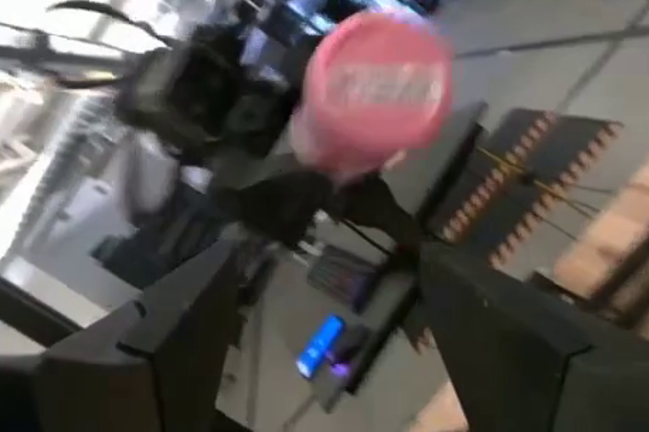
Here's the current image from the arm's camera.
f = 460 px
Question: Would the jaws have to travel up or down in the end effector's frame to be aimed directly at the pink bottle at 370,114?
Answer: up

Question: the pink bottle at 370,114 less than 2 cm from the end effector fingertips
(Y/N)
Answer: N

